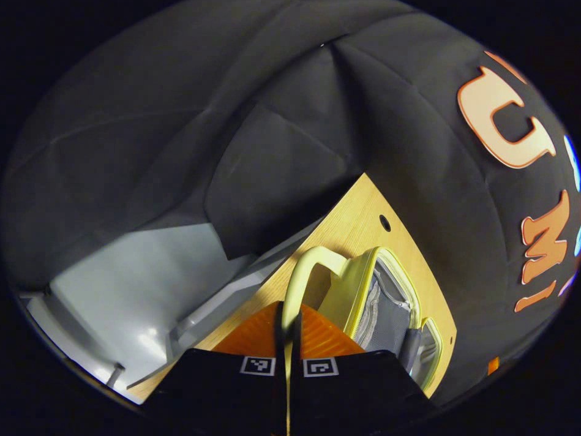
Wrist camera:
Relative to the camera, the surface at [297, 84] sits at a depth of 49 cm.
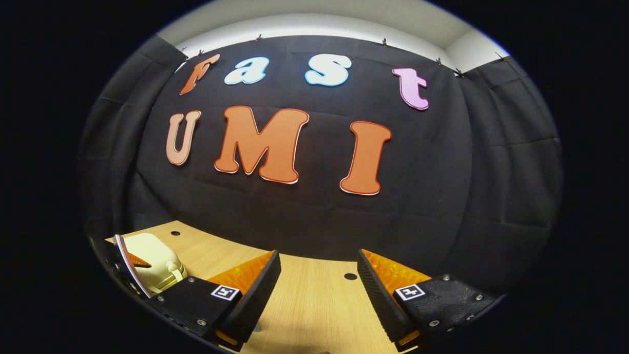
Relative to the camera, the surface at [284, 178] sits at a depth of 57 cm.
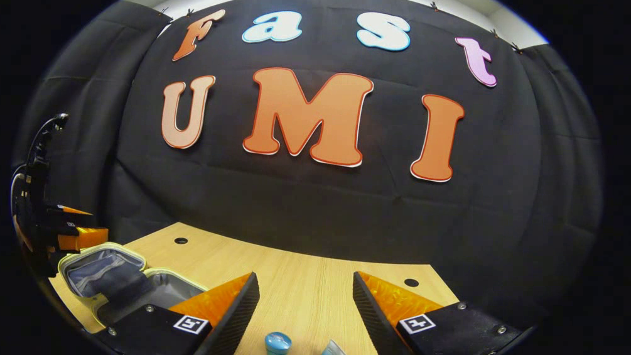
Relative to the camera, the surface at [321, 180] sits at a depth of 58 cm.
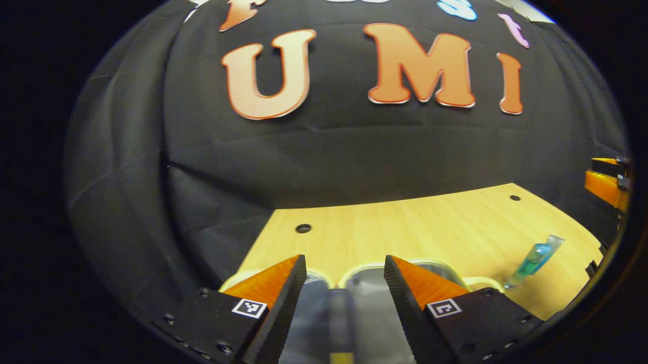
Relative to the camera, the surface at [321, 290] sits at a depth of 31 cm.
